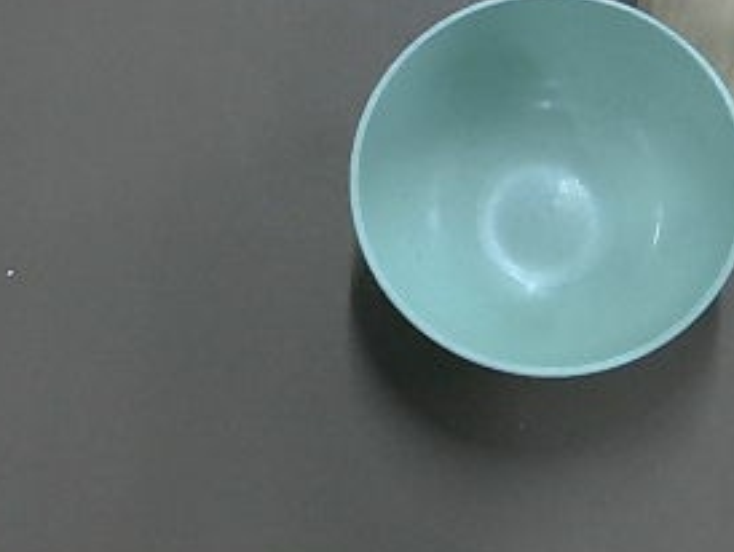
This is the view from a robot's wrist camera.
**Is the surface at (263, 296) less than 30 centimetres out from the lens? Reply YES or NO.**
NO

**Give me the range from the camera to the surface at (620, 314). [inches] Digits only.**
16.9

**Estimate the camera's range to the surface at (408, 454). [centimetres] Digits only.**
45.7

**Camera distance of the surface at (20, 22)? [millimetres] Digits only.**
511

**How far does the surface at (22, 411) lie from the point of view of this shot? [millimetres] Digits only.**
479

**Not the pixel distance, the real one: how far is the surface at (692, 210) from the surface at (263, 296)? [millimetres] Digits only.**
163

